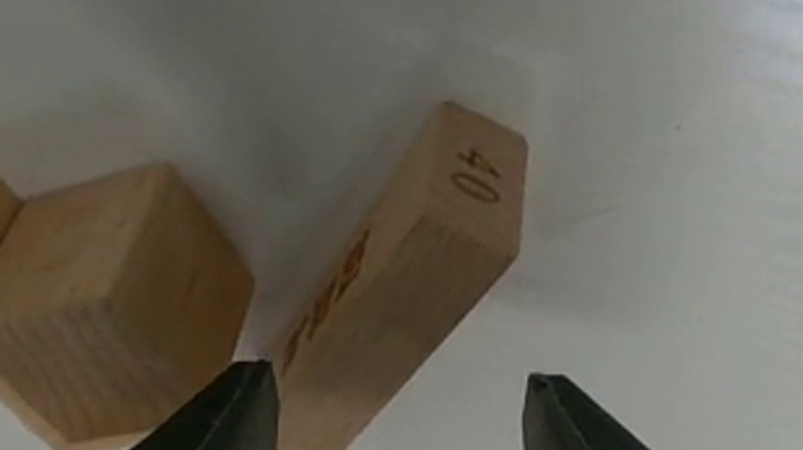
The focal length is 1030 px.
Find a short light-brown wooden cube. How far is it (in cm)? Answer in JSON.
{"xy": [113, 297], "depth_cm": 14.3}
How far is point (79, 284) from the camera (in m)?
0.145
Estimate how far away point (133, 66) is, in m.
0.148
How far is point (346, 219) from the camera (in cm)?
16.4
